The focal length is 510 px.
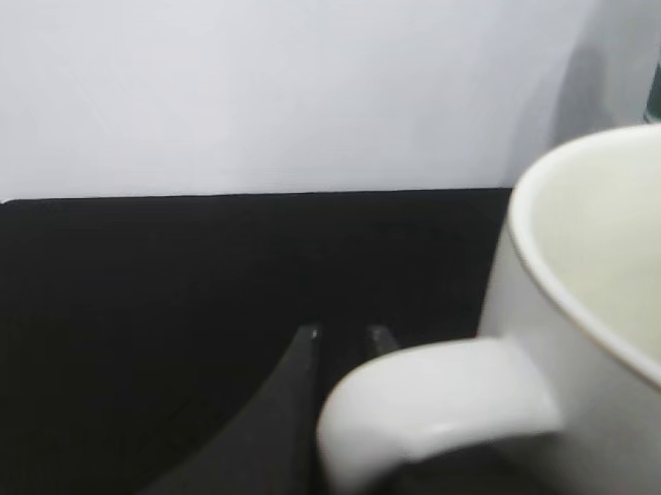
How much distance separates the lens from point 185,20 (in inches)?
8.69

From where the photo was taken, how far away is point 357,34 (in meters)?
0.22

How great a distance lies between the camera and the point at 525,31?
214 mm

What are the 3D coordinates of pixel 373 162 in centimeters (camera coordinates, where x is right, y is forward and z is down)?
(2.1, 24.9, -3.4)

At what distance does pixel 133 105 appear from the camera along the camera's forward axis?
24.0cm

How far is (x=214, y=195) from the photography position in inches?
10.50

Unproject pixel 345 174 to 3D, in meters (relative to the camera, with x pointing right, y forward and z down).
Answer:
(0.007, 0.255, -0.028)

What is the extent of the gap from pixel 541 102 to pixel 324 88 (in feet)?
0.32

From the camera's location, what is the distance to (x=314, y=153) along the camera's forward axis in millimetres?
248

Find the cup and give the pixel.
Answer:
[579, 309]

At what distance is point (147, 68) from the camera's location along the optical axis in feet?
0.76

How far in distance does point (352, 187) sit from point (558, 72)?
0.348 ft

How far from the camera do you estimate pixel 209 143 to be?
0.813 feet

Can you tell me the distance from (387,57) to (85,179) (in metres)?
0.16

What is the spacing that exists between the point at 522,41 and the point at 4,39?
22.7 cm
